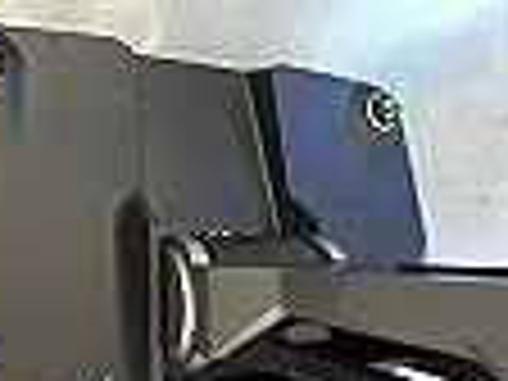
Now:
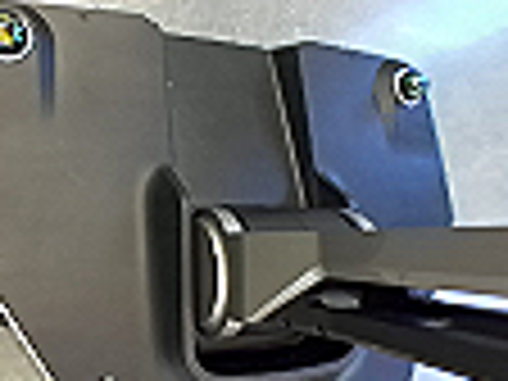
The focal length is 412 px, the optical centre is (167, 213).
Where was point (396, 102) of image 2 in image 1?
[369, 125]
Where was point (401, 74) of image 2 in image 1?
[373, 97]
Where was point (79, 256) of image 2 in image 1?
[45, 286]
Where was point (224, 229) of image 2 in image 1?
[192, 261]
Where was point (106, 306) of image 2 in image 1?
[72, 337]
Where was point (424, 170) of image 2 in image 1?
[396, 194]
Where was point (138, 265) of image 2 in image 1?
[106, 294]
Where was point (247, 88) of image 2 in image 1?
[221, 110]
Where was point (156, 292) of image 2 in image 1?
[124, 323]
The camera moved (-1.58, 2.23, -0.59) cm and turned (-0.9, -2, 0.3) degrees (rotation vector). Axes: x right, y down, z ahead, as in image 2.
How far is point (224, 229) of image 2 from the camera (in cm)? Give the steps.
Match in image 1: (192, 261)
Lens distortion: small
With the camera's turn undone = (192, 261) rotated by (0.9, 2, -0.3) degrees = (207, 254)
Disparity in y = 254 − 229 = 25 px
Pixels from centre = 254 − 213 = 41 px
Depth = (focal length × move down − pixels from centre × move ahead) / disparity = (412 × 2.23 − 41 × (-0.59)) / 25 = (918.76 − (-24.19)) / 25 = 942.95 / 25 = 37.7 cm
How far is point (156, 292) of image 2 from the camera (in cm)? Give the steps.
Match in image 1: (124, 323)
Lens distortion: small
With the camera's turn undone = (124, 323) rotated by (0.9, 2, -0.3) degrees = (139, 316)
Disparity in y = 316 − 292 = 24 px
Pixels from centre = 316 − 213 = 103 px
Depth = (focal length × move down − pixels from centre × move ahead) / disparity = (412 × 2.23 − 103 × (-0.59)) / 24 = (918.76 − (-60.77)) / 24 = 979.53 / 24 = 40.8 cm
